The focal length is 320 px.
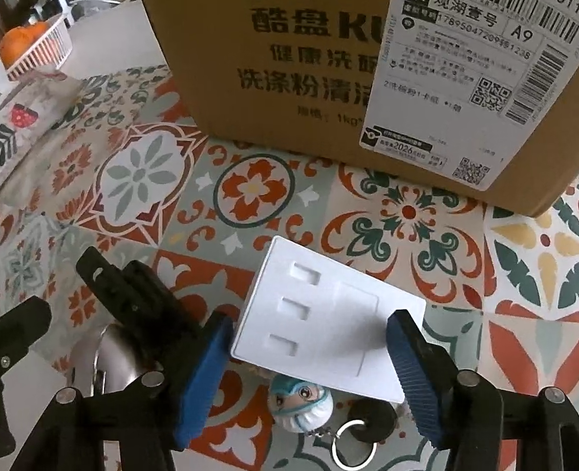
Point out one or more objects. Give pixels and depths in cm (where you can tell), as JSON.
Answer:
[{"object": "small figure keychain", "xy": [302, 406], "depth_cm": 10.8}, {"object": "cardboard box", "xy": [305, 52], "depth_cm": 12.1}, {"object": "black disc", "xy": [374, 421], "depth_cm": 11.9}, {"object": "metal ring", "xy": [354, 444]}, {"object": "white plastic tray", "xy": [330, 324], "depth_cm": 11.5}]

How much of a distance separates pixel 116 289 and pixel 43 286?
129 millimetres

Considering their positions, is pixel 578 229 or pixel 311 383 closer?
pixel 311 383

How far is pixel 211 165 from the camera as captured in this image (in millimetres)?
203

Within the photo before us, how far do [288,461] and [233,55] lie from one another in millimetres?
196

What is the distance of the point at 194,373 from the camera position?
3.03 inches

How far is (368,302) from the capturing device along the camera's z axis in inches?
4.79

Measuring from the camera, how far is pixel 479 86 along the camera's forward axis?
9.8cm

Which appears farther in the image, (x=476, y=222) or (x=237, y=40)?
(x=476, y=222)

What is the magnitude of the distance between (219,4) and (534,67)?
13.2cm

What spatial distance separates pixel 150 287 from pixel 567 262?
9.31 inches

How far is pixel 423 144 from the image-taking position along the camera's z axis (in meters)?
0.140

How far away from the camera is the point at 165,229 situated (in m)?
0.186

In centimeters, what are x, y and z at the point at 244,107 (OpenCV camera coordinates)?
(-2.6, -7.3, 17.0)

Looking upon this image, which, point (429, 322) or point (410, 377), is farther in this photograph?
point (429, 322)

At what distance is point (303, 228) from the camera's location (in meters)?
0.173

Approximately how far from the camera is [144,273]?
15.0 cm

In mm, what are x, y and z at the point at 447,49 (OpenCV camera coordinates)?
(58, -69, 92)
